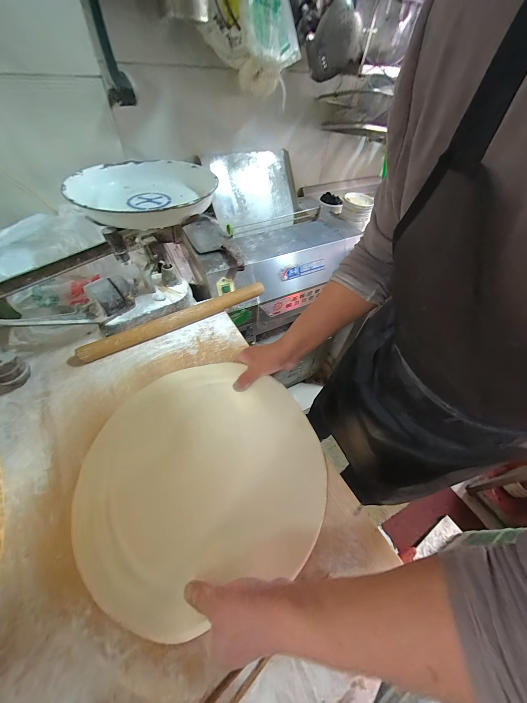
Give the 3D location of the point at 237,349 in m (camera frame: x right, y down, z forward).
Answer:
(-0.060, -0.006, 0.569)

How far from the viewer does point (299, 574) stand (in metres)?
0.33

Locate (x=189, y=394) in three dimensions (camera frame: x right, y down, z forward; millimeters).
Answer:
(-145, 83, 488)

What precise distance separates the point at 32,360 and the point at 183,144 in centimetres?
79.0

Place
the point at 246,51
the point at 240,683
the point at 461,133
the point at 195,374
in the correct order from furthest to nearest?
1. the point at 246,51
2. the point at 195,374
3. the point at 240,683
4. the point at 461,133

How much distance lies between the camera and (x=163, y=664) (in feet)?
0.92

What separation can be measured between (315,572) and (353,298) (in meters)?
0.40

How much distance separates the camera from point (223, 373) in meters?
0.51

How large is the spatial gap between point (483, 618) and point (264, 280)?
73.4 centimetres

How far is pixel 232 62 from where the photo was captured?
622 millimetres

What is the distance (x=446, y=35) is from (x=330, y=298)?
287 mm

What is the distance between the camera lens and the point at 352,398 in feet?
2.05

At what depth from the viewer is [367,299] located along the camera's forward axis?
16.24 inches

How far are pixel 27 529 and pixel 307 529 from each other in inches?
15.46

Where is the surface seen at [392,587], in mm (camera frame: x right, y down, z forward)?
(116, 213, 225)

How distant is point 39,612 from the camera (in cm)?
30.2

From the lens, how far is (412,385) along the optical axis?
407 millimetres

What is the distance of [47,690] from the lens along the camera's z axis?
26.3 centimetres

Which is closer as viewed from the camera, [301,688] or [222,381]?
[301,688]

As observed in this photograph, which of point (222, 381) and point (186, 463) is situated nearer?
point (186, 463)

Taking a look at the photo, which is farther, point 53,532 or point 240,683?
point 53,532

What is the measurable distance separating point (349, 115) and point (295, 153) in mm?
209

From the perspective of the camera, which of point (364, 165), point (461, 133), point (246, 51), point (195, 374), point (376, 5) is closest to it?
point (461, 133)
